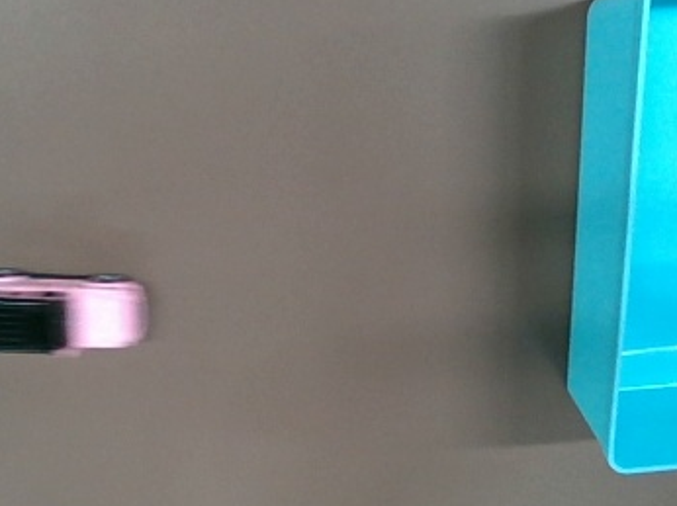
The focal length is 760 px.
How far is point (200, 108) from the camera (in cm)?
53.6
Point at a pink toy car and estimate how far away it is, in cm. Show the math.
Pixel: (4, 309)
Edges: (43, 352), (48, 274)
Span in pixels = √((48 - 43)² + (352 - 274)²) = 78 px
Real span ≈ 5.9 cm
Depth = focal length · real span / span in pixels = 760 · 5.9 / 78 = 57.5 cm
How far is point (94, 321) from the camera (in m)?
0.571
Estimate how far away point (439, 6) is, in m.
0.514
